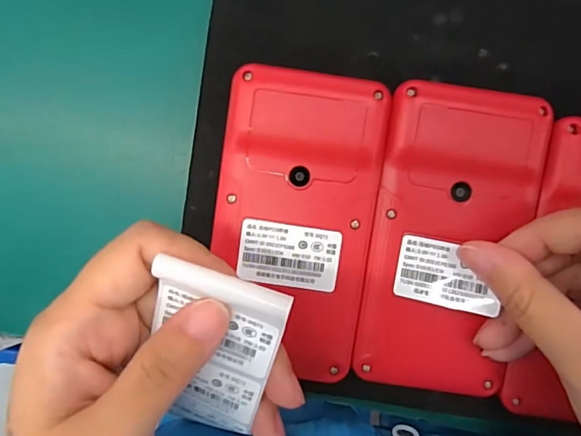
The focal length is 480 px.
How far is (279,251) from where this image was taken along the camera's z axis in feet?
0.625

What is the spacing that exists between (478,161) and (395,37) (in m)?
0.061

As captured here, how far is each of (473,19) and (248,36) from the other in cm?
9.3

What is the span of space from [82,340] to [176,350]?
27mm

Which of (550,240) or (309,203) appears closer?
(550,240)

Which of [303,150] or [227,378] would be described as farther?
[303,150]

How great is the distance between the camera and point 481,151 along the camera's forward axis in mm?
183

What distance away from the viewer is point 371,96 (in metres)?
0.182

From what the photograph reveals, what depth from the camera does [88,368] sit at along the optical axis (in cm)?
14.5

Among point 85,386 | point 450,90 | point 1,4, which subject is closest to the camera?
point 85,386

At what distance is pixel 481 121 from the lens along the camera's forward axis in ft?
0.596

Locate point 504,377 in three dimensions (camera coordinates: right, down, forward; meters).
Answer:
(0.088, 0.065, 0.197)

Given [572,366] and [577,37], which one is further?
[577,37]

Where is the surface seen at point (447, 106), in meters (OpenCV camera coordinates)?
(0.059, -0.042, 0.181)

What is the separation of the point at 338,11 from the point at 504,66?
73 mm

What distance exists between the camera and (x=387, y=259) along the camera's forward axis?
192 mm

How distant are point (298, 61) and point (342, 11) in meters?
0.027

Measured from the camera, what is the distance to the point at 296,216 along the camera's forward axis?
0.620ft

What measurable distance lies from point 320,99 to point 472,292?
9.3 centimetres

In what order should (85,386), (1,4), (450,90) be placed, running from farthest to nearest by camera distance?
(1,4) → (450,90) → (85,386)

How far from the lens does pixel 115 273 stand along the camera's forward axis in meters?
0.143

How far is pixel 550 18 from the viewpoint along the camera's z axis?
0.643 ft

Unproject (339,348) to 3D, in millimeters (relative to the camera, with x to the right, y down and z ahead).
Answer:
(20, 53, 196)
